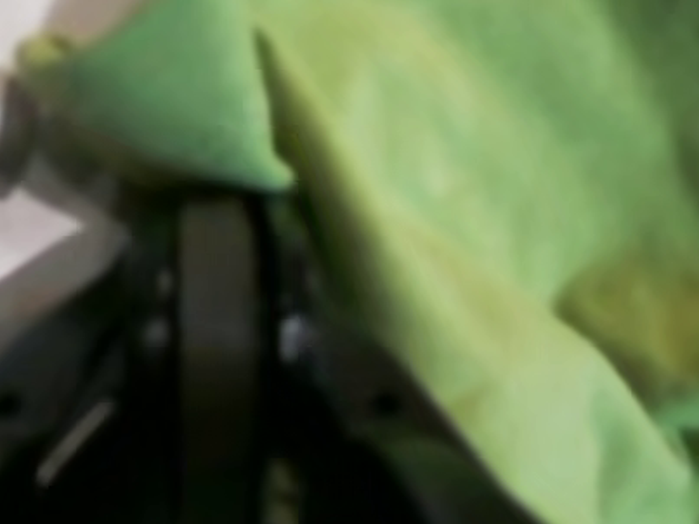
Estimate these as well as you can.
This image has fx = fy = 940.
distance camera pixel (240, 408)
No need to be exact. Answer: About 9 cm
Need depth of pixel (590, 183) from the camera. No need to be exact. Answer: About 15 cm
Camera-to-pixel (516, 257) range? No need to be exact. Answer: About 14 cm
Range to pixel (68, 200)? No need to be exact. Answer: About 11 cm
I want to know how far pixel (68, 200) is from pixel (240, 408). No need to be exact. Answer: About 4 cm
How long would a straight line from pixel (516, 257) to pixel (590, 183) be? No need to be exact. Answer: About 2 cm
